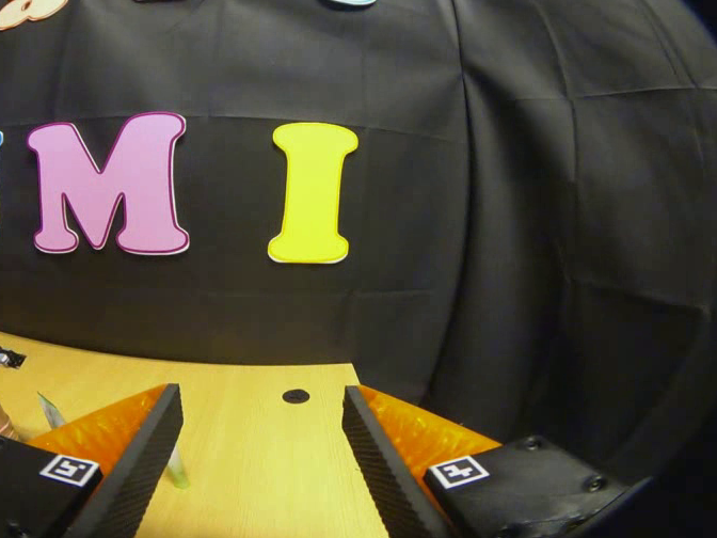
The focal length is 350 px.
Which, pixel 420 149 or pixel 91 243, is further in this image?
pixel 420 149

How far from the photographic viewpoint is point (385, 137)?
2.143 feet

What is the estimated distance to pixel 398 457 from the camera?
9.3 cm

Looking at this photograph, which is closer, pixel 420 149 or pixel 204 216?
pixel 204 216

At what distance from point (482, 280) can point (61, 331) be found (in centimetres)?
101.1

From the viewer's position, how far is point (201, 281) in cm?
62.7

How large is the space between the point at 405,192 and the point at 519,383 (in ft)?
1.846

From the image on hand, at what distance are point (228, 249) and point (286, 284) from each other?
143mm

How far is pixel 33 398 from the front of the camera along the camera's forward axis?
0.409 m

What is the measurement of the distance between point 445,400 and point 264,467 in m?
0.560

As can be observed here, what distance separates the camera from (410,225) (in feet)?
2.375

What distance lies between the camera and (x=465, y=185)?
741 millimetres

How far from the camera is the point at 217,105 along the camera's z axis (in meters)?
0.533

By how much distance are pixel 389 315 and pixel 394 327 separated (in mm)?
39

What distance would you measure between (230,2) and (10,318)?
105.2 cm

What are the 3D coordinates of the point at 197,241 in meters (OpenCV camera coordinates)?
(-0.305, -0.057, 0.599)

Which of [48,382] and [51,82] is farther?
[48,382]

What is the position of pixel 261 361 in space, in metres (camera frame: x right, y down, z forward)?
(-0.209, 0.244, 0.734)

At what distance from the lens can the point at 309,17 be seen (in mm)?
533

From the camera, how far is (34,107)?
390mm

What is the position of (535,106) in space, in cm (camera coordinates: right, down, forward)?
(40.2, -35.5, 57.3)
